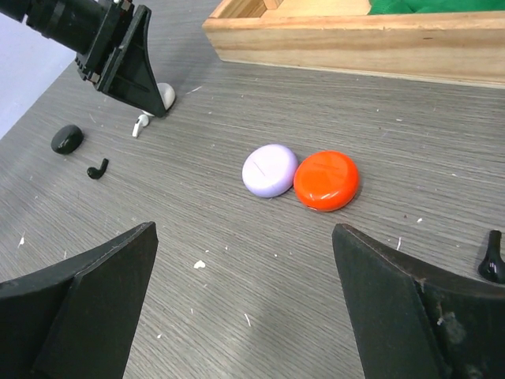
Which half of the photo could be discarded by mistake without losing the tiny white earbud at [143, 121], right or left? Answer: right
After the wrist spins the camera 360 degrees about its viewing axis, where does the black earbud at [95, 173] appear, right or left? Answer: left
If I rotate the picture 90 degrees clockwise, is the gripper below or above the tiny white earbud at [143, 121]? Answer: below
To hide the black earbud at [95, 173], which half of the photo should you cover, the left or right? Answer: left
